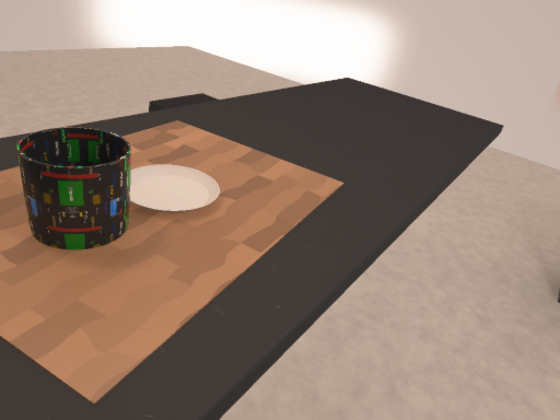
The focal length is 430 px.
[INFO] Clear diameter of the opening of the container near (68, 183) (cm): 11 cm
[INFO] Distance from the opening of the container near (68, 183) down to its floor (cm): 10 cm
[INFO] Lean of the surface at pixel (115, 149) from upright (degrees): 0 deg
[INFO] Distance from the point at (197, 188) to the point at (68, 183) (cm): 22 cm
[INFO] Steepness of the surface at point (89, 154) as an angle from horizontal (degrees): 89 deg
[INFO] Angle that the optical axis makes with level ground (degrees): 29 deg
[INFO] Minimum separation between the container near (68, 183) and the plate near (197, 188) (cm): 1 cm
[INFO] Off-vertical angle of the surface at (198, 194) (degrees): 90 deg
